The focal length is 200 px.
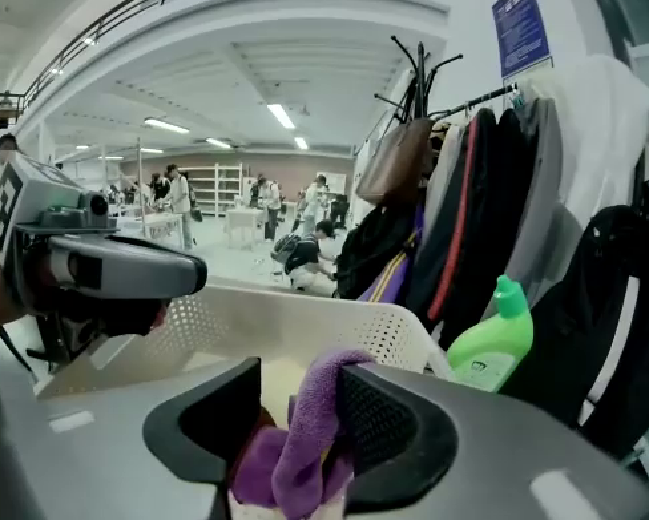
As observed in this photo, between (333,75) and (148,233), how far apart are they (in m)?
3.481

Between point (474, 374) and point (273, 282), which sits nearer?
point (474, 374)

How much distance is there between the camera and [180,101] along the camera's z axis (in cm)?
245.6

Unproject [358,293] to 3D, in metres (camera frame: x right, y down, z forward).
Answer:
(0.156, 0.151, 0.917)

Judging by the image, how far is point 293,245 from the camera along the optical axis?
2.719 meters

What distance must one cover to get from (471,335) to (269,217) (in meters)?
4.319

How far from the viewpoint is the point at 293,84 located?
2.370m

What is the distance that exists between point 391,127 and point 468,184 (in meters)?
0.436

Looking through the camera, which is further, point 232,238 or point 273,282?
point 232,238

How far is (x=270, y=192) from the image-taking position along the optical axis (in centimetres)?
408.2

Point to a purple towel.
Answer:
[306, 446]

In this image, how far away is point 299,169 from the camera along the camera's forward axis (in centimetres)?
447.2

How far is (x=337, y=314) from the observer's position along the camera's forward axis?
276 millimetres

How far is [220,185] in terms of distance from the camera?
4173mm

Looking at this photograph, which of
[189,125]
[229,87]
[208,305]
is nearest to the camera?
[208,305]

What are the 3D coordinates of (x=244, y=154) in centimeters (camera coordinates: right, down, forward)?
(-187.8, -254.0, 426.5)

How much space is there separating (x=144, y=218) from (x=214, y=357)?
3049 millimetres

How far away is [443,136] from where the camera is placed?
2.055ft
